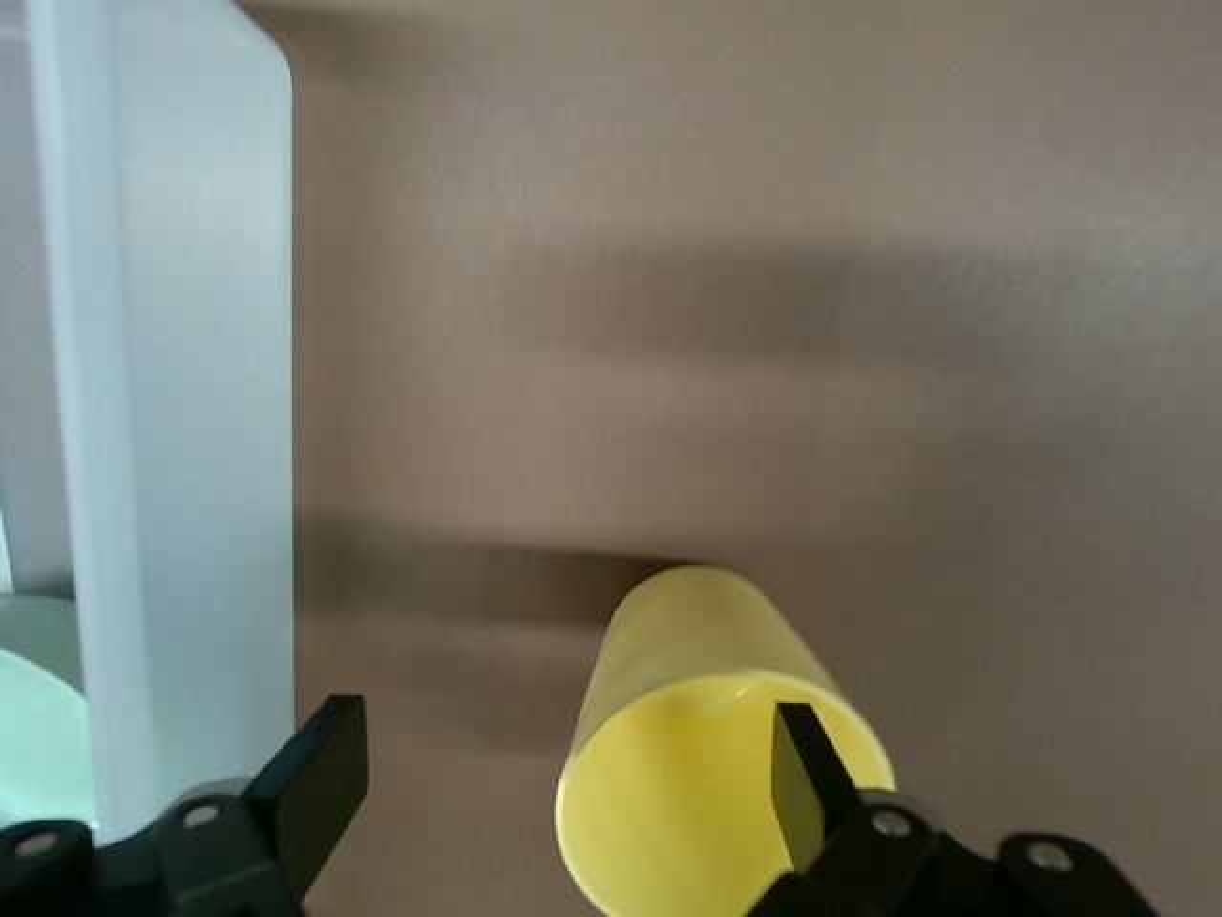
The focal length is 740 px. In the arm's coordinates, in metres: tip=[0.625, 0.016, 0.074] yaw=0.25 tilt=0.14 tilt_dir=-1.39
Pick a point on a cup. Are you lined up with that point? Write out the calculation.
Cup: pixel (688, 671)
Spot straight below the gripper: (571, 740)
Offset right in the picture ≈ 0.025 m
Offset up in the picture ≈ 0.018 m
Picture right, in the arm's axes = (cos(yaw), sin(yaw)) = (cos(0.25), sin(0.25)) = (0.969, 0.247)
Picture up, in the arm's axes = (-sin(yaw), cos(yaw)) = (-0.247, 0.969)
Move = offset right × picture right + offset up × picture up = 0.025 × (0.969, 0.247) + 0.018 × (-0.247, 0.969) = (0.020, 0.024) m
Target = tip + move = (0.625, 0.016) + (0.020, 0.024) = (0.645, 0.040) m
Length of the move = √(0.020² + 0.024²) = 0.031 m
Lined up (within 0.02 m)? 0.031 ≥ 0.02, so no
